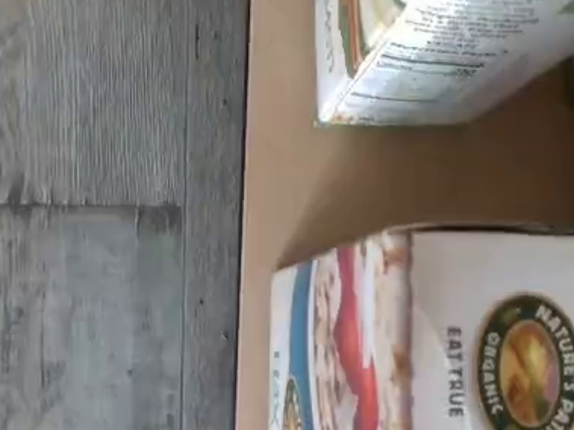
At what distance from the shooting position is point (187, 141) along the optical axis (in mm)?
458

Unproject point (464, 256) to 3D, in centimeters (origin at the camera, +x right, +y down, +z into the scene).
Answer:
(3.4, 0.8, 17.3)

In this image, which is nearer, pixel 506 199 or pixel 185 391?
pixel 506 199

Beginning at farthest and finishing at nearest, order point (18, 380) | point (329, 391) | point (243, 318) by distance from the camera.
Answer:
point (18, 380)
point (243, 318)
point (329, 391)

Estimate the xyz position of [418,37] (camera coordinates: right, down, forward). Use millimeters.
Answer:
(37, -49, 253)

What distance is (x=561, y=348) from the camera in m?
0.173

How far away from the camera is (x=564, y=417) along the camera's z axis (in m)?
0.172

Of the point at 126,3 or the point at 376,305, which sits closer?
the point at 376,305

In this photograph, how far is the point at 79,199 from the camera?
450mm

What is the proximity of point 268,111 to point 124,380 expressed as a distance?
0.504ft

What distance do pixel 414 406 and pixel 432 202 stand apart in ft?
0.730

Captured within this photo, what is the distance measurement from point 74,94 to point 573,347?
33.5 cm

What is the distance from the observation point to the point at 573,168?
1.298 feet

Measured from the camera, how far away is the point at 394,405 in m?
0.171

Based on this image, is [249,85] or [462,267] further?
[249,85]

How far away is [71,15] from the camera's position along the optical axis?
46.1 cm

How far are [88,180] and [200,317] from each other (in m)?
0.086

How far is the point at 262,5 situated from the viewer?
387 mm

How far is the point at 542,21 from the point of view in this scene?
0.239 m

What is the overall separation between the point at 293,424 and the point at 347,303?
8.0 centimetres

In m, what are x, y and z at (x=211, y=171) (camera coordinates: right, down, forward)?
(-0.038, -0.022, 0.457)

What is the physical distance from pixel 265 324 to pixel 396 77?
122 mm

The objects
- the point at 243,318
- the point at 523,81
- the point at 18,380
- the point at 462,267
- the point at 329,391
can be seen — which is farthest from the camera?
the point at 18,380
